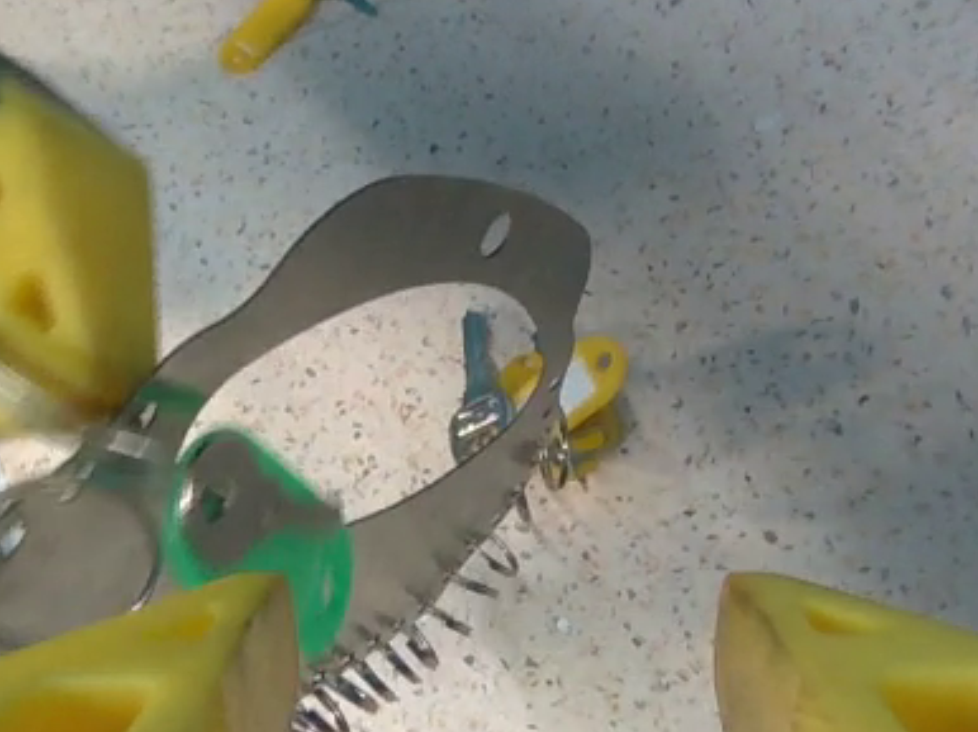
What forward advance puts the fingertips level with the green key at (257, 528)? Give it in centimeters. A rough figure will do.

3 cm

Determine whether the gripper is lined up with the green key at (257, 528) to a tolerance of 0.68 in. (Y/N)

N

